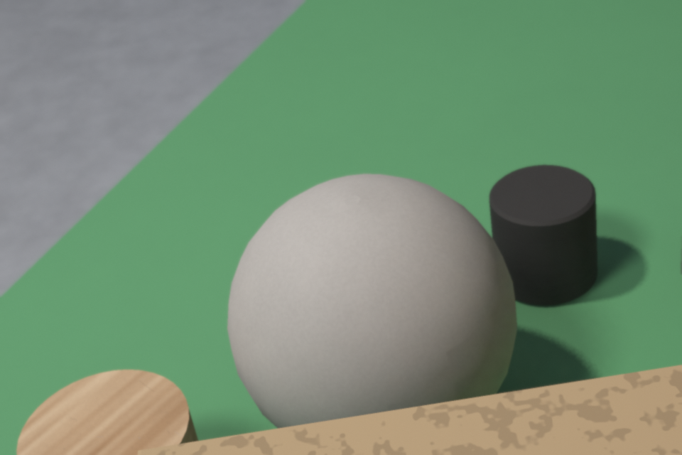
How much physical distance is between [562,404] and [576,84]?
0.839 feet

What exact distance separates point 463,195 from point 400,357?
5.25 inches

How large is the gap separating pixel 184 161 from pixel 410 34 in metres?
0.110

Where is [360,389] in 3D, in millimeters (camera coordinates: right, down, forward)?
(4, 34, 248)

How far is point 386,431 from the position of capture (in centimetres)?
17.9

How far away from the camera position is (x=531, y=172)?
0.327 meters

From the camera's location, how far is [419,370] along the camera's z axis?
0.248m

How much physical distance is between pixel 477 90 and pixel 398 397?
0.644 feet

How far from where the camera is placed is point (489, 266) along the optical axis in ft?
0.857

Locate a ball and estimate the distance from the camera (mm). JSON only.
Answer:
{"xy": [369, 303], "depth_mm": 246}

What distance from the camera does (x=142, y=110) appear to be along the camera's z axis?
6.682ft

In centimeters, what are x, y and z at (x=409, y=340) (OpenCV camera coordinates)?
(1.4, 2.3, 24.6)

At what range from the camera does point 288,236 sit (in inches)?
10.19

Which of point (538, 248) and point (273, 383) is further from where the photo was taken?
point (538, 248)

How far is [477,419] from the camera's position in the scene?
0.178m

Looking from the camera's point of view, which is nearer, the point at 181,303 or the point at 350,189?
the point at 350,189

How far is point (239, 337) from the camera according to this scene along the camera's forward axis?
26.4cm

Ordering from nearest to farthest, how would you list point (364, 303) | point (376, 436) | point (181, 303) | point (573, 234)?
point (376, 436) → point (364, 303) → point (573, 234) → point (181, 303)
